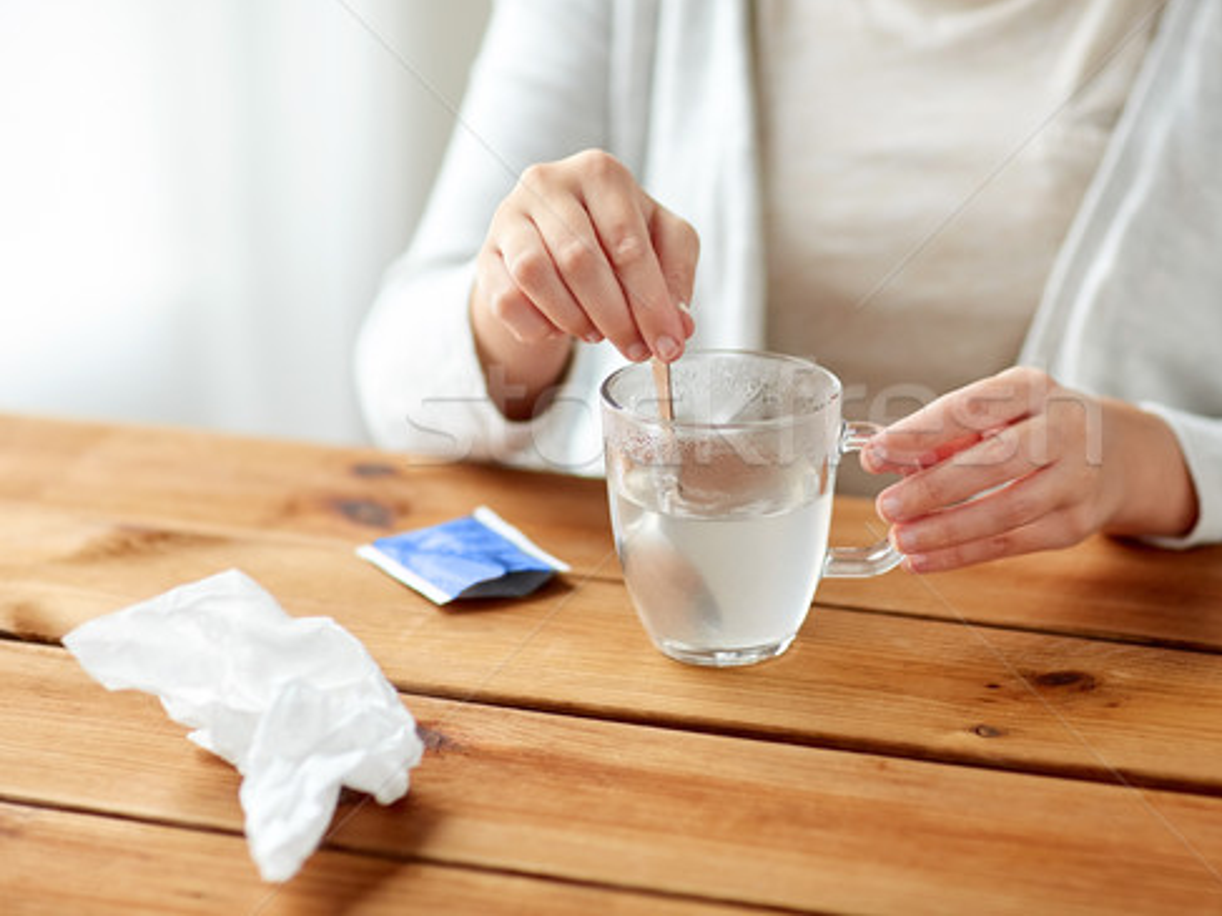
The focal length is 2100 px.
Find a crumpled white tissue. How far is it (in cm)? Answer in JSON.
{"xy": [262, 703], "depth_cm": 66.4}
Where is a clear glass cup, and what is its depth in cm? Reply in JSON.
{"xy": [728, 500], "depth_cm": 70.5}
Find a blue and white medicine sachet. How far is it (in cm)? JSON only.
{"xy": [465, 560], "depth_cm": 79.1}
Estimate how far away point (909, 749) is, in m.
0.680
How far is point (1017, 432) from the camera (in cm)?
77.7
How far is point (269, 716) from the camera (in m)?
0.650
